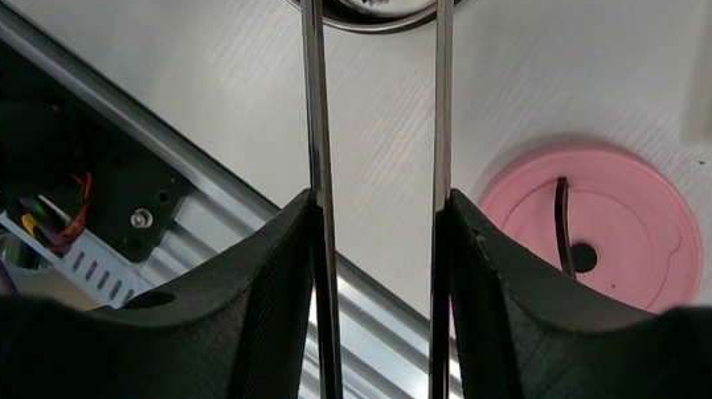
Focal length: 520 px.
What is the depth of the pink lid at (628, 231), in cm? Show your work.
True size ≈ 11.3 cm
Edge pixels: (515, 162), (700, 275)
Size in the image = √((700 − 515)² + (275 − 162)²) = 217 px
Distance = focal length × true size / size in the image = 520 × 11.3 / 217 = 27.1 cm
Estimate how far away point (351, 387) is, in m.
0.341
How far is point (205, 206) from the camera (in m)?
0.339
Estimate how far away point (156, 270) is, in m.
0.353
